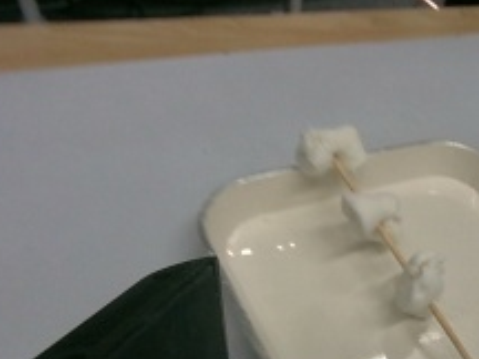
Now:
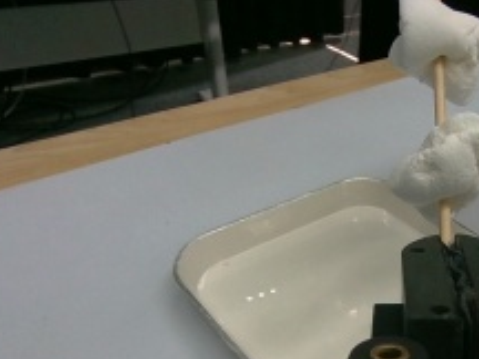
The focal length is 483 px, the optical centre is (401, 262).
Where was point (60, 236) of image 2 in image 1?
[75, 143]
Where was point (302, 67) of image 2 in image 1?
[380, 5]
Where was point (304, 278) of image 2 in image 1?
[361, 258]
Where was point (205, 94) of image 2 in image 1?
[276, 15]
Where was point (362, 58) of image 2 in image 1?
[448, 6]
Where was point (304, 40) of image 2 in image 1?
out of view
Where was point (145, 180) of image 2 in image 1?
[189, 93]
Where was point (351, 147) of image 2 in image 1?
[438, 101]
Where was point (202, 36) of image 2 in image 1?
out of view
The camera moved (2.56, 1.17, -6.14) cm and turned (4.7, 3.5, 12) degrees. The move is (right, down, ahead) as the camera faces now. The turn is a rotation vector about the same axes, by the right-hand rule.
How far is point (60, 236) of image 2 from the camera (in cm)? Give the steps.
Match in image 1: (75, 143)
Lens distortion: small
Without the rotation = (75, 143) rotated by (-4.7, -3.5, -12) degrees = (20, 255)
Shift in x = 20 - 60 = -40 px
Pixels from centre = 20 - 401 = -381 px
Depth = (focal length * move right - pixels from centre * move ahead) / shift = (483 * 2.56 - (-381) * (-6.14)) / (-40) = (1236.48 - 2339.34) / (-40) = -1102.86 / (-40) = 27.6 cm
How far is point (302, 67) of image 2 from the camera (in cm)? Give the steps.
Match in image 1: (380, 5)
Lens distortion: small
Without the rotation = (380, 5) rotated by (-4.7, -3.5, -12) degrees = (304, 64)
Shift in y = 64 - 67 = -3 px, too small to triangulate
Depth: about 222.9 cm
